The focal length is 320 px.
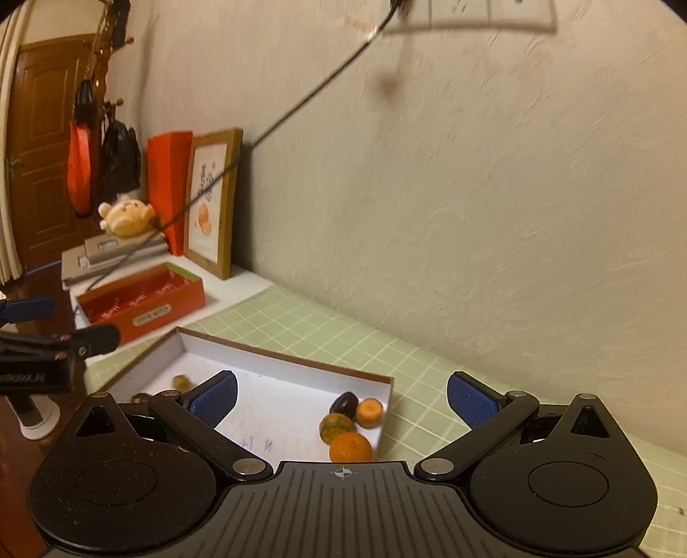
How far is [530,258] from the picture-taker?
14.29 inches

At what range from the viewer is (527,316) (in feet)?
1.273

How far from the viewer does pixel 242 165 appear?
27.08 inches

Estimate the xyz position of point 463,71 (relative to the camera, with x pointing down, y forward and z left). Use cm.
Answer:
(-29.9, 32.6, -16.0)

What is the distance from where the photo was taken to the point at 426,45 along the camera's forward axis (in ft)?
1.116

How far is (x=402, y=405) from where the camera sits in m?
0.385

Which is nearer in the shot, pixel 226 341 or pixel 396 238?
pixel 226 341

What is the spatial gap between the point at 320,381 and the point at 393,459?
0.137 meters

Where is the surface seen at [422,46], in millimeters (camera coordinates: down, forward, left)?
(-356, 344, -112)

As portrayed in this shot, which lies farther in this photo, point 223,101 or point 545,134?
point 223,101

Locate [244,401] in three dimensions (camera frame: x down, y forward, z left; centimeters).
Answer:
(13.2, 37.9, 12.5)

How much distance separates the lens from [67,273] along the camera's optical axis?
66.2 cm

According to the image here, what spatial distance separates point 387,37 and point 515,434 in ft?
1.717

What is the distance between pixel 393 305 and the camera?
0.537 meters

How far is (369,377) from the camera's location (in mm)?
373

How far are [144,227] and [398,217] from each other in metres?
0.812

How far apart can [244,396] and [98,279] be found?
659 millimetres

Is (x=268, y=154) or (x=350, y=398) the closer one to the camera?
(x=350, y=398)

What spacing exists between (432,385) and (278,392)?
204 mm

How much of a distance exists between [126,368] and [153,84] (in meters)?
1.247

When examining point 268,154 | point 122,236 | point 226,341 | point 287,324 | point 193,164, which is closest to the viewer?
point 226,341

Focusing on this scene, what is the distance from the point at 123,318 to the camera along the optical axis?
0.450 meters

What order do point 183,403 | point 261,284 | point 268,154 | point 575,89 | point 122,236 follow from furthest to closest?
point 122,236
point 261,284
point 268,154
point 575,89
point 183,403
